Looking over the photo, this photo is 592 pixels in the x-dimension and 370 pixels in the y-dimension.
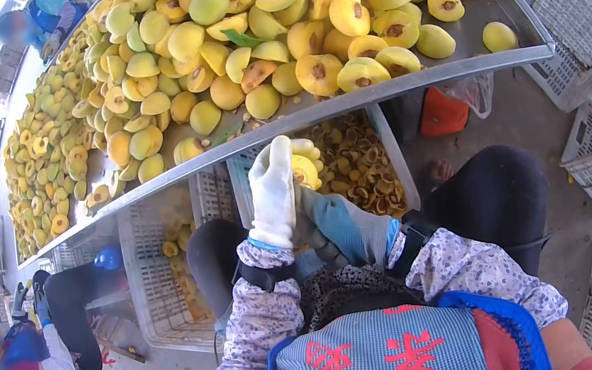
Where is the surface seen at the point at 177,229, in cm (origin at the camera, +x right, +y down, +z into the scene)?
(-39.3, 14.4, 83.9)

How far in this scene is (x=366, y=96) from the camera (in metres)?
0.322

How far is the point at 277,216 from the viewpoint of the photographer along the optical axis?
12.79 inches

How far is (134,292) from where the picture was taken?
2.172 ft

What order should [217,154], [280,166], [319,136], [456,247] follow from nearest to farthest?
[456,247] < [280,166] < [217,154] < [319,136]

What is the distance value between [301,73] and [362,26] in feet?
0.373

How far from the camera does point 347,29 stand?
0.324 m

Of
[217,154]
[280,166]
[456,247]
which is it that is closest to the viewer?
[456,247]

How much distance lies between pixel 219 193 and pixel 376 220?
53.4 centimetres

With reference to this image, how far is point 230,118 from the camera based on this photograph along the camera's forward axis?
45.0cm

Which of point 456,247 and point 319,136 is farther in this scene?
point 319,136

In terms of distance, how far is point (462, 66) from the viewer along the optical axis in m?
0.286

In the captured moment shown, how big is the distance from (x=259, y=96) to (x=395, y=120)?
0.362 meters

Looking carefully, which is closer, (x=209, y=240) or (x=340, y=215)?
(x=340, y=215)

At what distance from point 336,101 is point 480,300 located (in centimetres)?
28.3

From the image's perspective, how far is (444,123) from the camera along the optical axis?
55.7cm

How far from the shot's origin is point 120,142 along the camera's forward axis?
463 mm

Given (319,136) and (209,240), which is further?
(319,136)

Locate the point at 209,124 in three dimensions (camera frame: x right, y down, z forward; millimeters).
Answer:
(-151, -107, 452)

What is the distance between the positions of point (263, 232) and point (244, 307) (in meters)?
0.097

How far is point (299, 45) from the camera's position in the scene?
36.5cm

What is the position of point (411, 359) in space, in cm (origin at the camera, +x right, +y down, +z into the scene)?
(9.3, 14.0, 17.4)

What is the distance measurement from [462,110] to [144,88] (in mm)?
653
